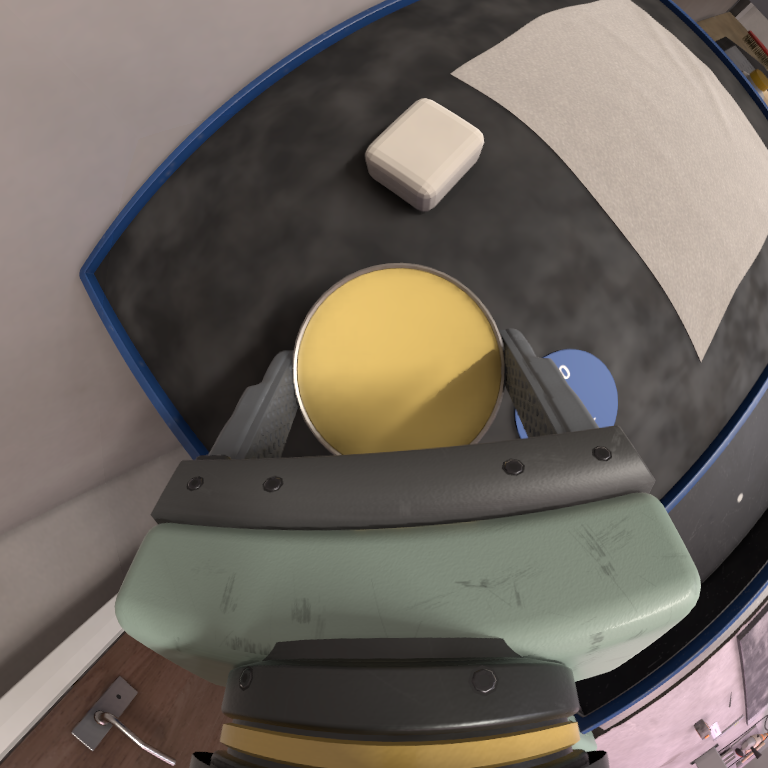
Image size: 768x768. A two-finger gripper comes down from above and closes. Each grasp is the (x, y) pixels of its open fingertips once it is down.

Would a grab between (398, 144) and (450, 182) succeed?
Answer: No

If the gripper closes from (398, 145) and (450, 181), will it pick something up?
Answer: No

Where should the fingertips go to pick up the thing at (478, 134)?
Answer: [[354, 178], [488, 147]]

